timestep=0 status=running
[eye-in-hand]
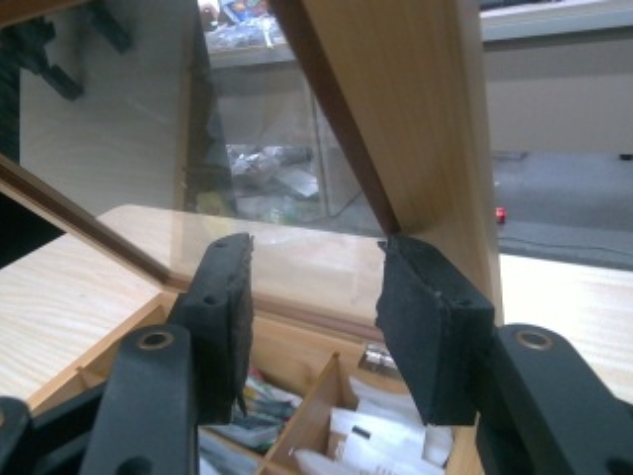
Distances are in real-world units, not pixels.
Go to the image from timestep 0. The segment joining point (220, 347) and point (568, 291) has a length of 37.4 cm.
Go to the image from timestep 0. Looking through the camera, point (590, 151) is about 139.5 cm away.
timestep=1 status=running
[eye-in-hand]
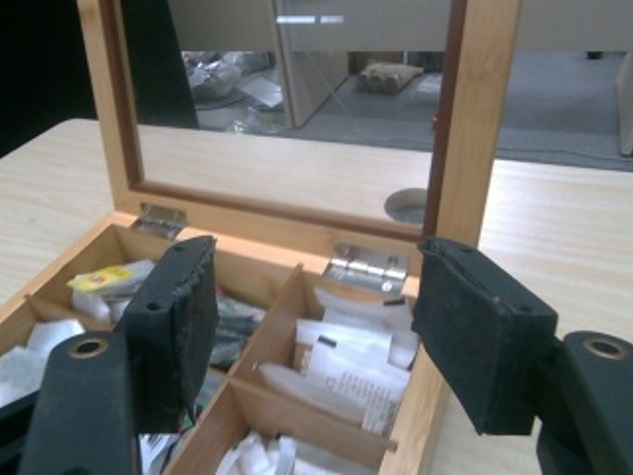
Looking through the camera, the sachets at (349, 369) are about 20.5 cm away.
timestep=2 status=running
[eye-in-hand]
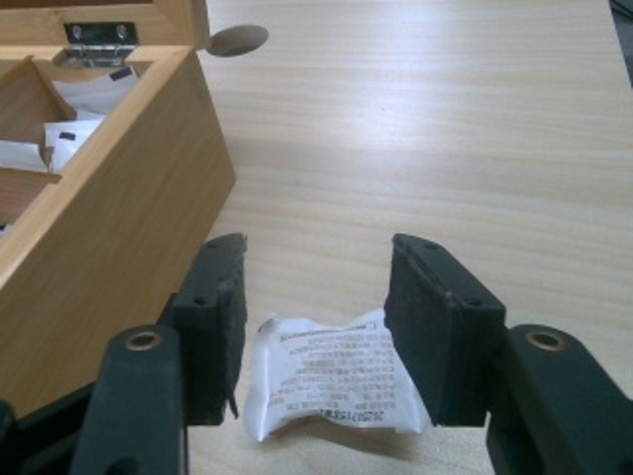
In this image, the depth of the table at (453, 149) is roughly 22.7 cm.
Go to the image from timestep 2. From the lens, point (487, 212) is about 20.0 cm away.
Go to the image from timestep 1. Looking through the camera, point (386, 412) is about 18.6 cm away.
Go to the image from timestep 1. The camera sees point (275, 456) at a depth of 18.1 cm.
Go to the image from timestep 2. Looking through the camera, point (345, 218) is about 20.4 cm away.
